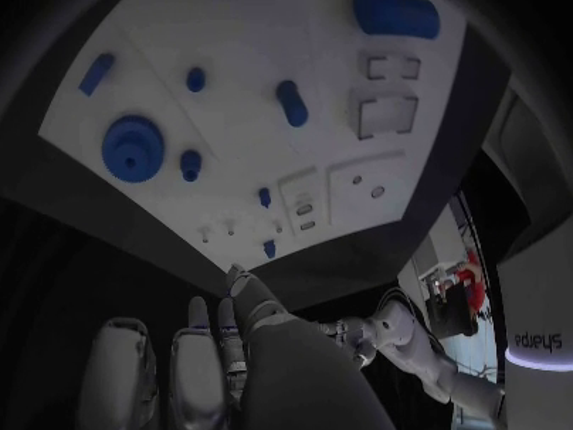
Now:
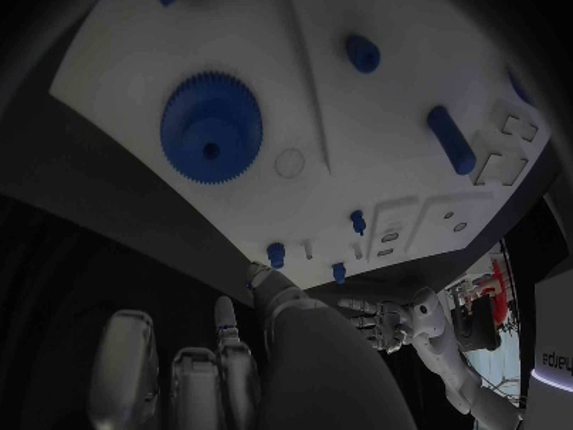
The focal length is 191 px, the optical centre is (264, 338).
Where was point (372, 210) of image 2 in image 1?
[276, 186]
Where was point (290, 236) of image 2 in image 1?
[213, 218]
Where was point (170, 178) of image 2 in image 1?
[115, 182]
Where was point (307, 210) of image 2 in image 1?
[217, 194]
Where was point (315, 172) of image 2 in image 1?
[212, 163]
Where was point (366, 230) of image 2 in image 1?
[274, 204]
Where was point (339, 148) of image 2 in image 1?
[215, 141]
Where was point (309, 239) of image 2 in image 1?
[234, 219]
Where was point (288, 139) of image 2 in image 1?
[184, 144]
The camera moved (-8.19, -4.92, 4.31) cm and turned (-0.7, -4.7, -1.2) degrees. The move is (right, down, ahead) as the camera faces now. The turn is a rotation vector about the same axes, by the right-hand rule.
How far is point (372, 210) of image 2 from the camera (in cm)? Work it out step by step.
In image 1: (276, 186)
Lens distortion: too large to triangulate
Depth by eye ≈ 17.3 cm
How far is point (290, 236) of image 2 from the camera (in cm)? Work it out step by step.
In image 1: (213, 218)
Lens distortion: too large to triangulate
Depth by eye ≈ 20.8 cm
